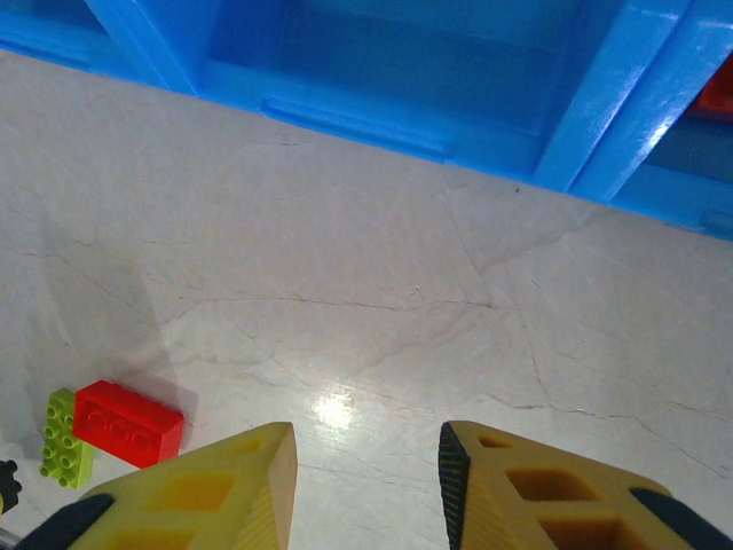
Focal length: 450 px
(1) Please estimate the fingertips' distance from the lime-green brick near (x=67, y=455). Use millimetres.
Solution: about 295 millimetres
